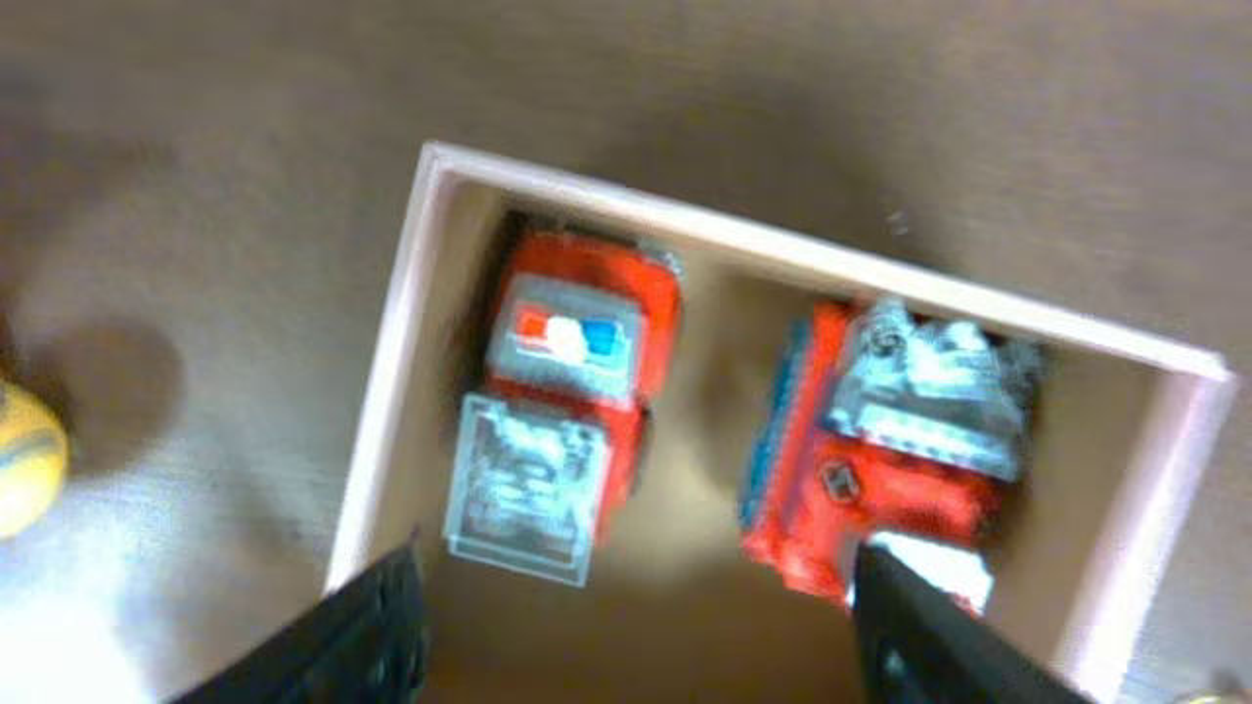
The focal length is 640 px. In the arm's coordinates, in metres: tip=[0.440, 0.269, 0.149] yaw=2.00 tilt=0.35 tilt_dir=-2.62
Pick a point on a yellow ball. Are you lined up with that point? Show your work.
Yellow ball: at (32, 433)
Going straight down, the gripper lands at: (632, 442)
Gap right in the image ≈ -0.224 m
Gap up in the image ≈ -0.009 m
Image right, in the arm's axes = (cos(yaw), sin(yaw)) = (cos(2.00), sin(2.00)) = (-0.416, 0.909)
Image up, in the arm's axes = (-sin(yaw), cos(yaw)) = (-0.909, -0.416)
Move = gap right × image right + gap up × image up = -0.224 × (-0.416, 0.909) + (-0.009) × (-0.909, -0.416) = (0.101, -0.200) m
New position = tip + move = (0.440, 0.269) + (0.101, -0.200) = (0.541, 0.069) m
Length of the move = √(0.101² + (-0.200)²) = 0.224 m
Lined up (within 0.02 m)? 0.224 ≥ 0.02, so no
